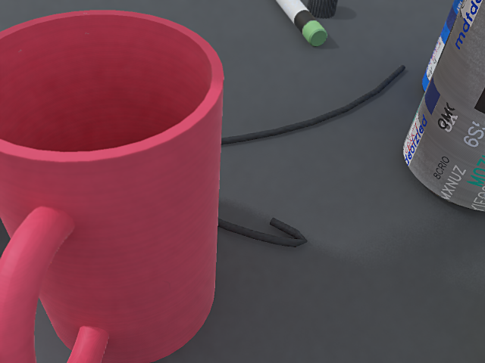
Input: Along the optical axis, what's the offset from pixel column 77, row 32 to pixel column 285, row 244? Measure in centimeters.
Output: Something like 7.0cm.
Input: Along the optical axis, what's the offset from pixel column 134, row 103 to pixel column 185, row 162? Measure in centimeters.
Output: Something like -5.3cm.
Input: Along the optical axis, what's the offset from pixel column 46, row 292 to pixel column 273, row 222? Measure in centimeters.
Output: Something like 7.7cm.
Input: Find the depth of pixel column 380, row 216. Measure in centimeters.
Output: 23.5cm, roughly.
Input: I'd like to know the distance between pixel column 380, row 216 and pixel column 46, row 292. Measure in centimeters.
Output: That's roughly 15.9cm.
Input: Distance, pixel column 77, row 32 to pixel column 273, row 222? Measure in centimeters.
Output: They're about 12.2cm apart.
